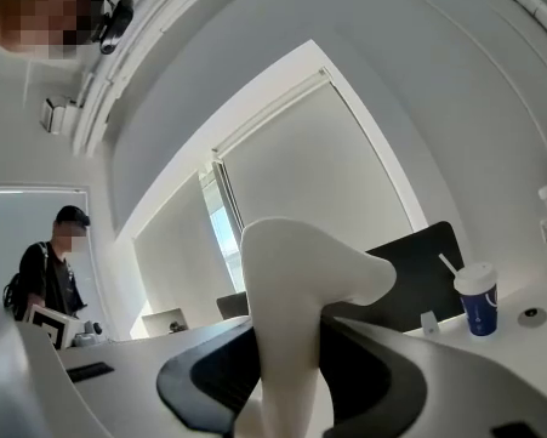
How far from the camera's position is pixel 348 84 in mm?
476

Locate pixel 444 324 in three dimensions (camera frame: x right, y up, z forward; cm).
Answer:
(40.8, -25.9, 29.3)

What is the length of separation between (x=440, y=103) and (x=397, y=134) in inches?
7.08

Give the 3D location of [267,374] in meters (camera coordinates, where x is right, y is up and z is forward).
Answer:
(-0.006, -0.086, 0.083)

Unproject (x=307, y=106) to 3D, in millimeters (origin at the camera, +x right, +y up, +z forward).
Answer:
(142, 509, 741)

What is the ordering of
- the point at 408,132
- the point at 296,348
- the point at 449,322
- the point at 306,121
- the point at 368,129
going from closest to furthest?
the point at 296,348 < the point at 449,322 < the point at 408,132 < the point at 368,129 < the point at 306,121

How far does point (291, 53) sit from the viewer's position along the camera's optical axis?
1.883 ft

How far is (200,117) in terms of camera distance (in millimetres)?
818

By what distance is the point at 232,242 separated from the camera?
95.1 centimetres

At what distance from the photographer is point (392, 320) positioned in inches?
14.32

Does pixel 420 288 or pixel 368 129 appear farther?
pixel 368 129

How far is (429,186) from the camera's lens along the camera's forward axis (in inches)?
14.58

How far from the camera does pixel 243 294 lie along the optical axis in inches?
23.69

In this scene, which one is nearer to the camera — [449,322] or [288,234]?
[288,234]

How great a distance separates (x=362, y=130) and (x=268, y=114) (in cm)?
44.8

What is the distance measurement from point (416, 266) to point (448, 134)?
1.245ft

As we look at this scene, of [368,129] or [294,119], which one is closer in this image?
[368,129]

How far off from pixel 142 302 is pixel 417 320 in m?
2.034

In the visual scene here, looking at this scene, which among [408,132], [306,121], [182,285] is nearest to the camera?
[408,132]

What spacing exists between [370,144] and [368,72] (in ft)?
0.862

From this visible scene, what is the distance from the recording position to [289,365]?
8.0cm

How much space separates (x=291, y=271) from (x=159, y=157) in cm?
123.9

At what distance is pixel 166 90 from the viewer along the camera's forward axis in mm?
1064
